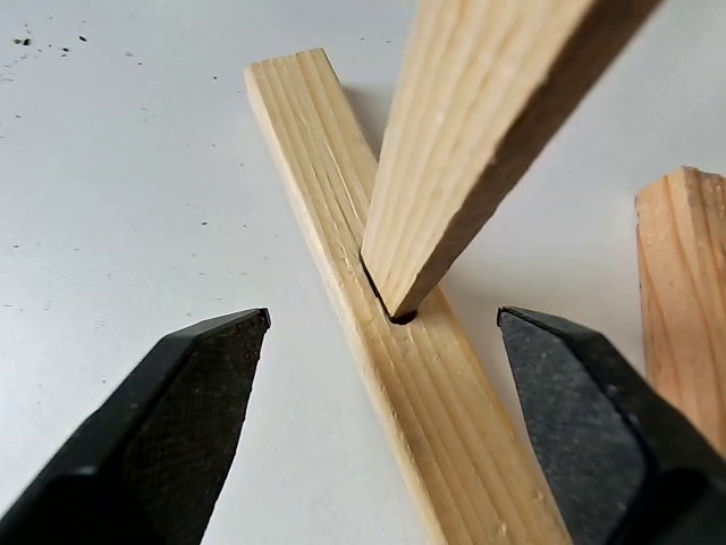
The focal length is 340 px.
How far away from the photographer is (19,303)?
12.0 cm

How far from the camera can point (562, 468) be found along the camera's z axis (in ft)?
0.223

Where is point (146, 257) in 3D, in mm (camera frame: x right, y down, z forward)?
(-86, -14, 130)

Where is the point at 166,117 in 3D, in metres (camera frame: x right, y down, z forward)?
(-0.090, -0.077, 0.150)

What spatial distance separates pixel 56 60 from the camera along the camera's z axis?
152 millimetres

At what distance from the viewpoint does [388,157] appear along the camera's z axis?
70mm

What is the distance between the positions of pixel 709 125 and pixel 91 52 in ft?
1.054

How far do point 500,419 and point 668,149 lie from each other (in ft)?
0.592

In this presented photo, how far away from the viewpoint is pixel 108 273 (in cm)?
12.7

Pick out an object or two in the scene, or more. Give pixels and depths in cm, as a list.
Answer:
- loose leg (442,148): 5.0 cm
- white table (126,170): 14.0 cm
- short crossbar (488,126): 4.2 cm

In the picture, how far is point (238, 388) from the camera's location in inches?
3.23

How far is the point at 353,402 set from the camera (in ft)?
0.400

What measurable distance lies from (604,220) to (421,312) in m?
0.113

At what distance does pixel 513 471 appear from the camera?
101mm

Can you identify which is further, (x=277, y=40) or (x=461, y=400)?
(x=277, y=40)

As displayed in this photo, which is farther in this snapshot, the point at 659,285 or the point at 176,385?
the point at 659,285

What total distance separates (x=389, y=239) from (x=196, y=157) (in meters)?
0.109

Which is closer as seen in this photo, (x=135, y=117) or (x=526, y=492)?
(x=526, y=492)
